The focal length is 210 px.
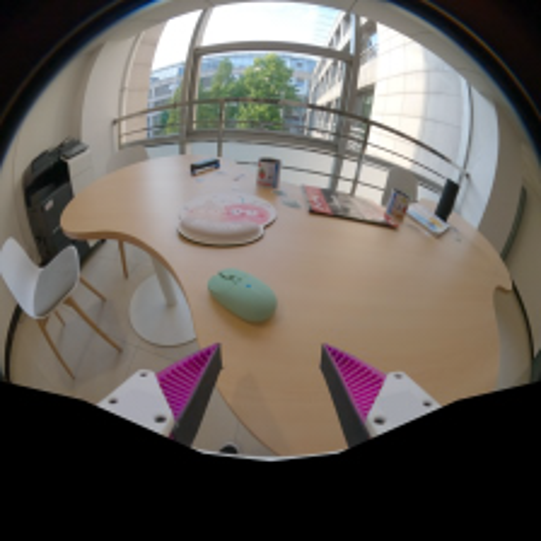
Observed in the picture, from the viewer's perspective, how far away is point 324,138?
1631 millimetres

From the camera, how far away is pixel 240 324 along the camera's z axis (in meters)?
0.257

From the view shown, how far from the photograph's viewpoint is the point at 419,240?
0.508 metres

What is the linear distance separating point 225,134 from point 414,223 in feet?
5.870

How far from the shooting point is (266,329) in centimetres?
25.6

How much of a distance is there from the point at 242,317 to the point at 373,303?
0.204 metres

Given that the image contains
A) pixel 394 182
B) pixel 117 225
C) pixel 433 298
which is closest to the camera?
pixel 433 298

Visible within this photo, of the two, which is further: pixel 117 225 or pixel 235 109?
pixel 235 109

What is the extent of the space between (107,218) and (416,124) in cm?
251.9

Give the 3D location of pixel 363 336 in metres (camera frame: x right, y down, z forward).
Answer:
(0.126, 0.091, 0.258)

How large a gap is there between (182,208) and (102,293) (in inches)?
47.77

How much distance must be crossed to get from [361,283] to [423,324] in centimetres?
13.9

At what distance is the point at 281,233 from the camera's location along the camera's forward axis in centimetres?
42.9

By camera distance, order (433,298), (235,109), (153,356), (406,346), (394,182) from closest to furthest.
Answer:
(406,346), (433,298), (153,356), (394,182), (235,109)

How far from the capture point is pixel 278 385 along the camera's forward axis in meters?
0.203

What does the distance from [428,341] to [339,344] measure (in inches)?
6.59

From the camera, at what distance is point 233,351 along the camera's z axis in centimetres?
22.8

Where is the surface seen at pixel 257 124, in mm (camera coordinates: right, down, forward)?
(-124, -1320, 1586)

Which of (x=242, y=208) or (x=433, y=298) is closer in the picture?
(x=433, y=298)

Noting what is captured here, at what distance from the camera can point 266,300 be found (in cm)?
25.9

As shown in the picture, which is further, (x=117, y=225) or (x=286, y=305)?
(x=117, y=225)

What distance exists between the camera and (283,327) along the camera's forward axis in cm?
26.1

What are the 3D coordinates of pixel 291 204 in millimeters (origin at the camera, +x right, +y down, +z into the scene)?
(54, -175, 544)
